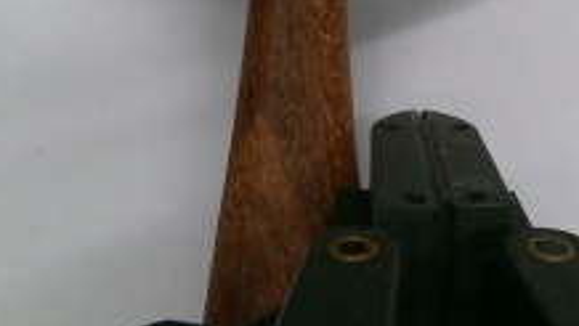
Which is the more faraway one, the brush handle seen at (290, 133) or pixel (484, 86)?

Of the two, the brush handle seen at (290, 133) and pixel (484, 86), the farther is pixel (484, 86).

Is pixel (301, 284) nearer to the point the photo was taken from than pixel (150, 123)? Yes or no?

yes

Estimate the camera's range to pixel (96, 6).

Seen from the camera, pixel (96, 6) lies at a depth of 130 mm.

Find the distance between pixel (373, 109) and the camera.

From the lens, pixel (373, 109) is about 122 mm away.

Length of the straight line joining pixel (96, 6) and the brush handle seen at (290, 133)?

The segment joining pixel (96, 6) and the brush handle seen at (290, 133) has a length of 64 mm.

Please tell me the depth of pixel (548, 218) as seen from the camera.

The camera sees pixel (548, 218) at a depth of 115 mm.

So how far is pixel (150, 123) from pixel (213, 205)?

The distance of pixel (150, 123) from pixel (213, 205) is about 22 mm.

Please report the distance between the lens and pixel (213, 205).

The distance between the camera and pixel (213, 205) comes out to 119 mm.

